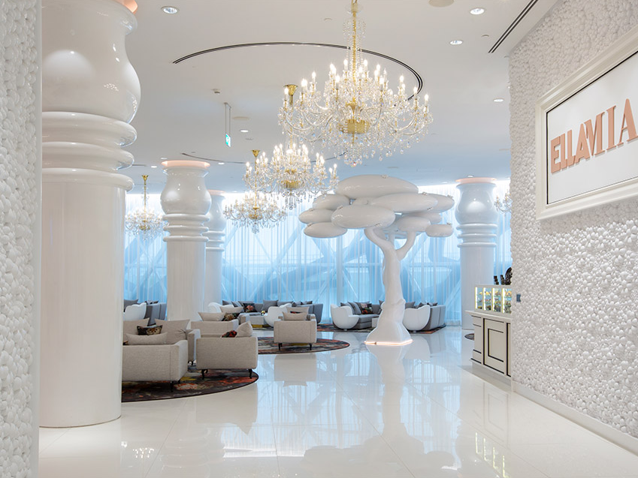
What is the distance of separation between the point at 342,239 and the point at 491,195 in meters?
4.79

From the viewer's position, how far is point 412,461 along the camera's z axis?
4.48m

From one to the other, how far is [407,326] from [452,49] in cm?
879

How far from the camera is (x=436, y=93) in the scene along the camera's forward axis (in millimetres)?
8975

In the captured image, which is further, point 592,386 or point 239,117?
point 239,117

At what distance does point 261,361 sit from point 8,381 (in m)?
7.15

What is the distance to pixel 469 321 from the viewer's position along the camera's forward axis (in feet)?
52.4

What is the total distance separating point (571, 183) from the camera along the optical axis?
18.7ft

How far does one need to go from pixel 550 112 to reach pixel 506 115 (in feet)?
13.4

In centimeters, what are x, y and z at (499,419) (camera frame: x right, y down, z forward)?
(171, 171, 575)

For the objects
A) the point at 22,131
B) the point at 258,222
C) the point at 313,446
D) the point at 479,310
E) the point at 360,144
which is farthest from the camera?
the point at 258,222

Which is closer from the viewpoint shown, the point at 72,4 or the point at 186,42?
the point at 72,4

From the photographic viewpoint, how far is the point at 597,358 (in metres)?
5.26

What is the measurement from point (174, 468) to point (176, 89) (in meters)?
5.96

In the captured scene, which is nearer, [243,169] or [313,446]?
[313,446]

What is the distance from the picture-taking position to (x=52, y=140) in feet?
18.7

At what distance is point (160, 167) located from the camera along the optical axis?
15.2 metres

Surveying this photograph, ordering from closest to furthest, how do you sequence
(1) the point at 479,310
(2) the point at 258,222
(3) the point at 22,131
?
(3) the point at 22,131, (1) the point at 479,310, (2) the point at 258,222

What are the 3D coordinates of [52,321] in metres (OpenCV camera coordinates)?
(-2.44, 0.76, 5.64)

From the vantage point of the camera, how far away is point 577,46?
570cm

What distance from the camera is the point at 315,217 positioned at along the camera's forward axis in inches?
477

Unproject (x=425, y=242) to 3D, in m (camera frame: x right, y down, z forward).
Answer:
(3.27, 0.09, 18.64)

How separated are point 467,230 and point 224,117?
875 centimetres
